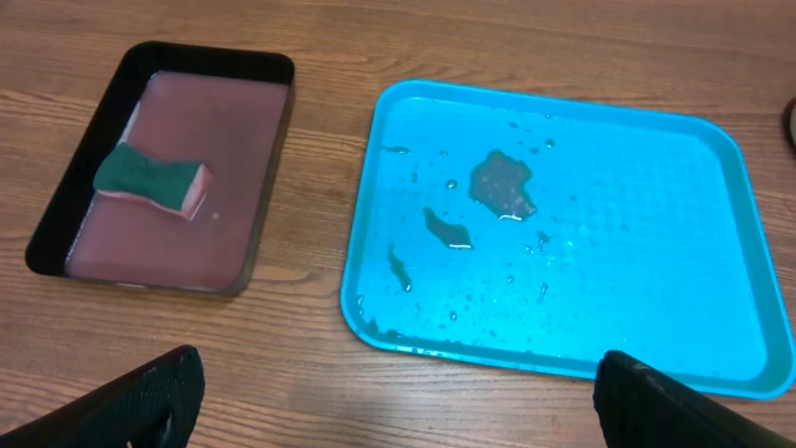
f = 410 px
[INFO] range to the light blue plate at (648,280) (centimetres): 39.3
[INFO] width of the light blue plate at (648,280) in scene (centimetres): 40.7
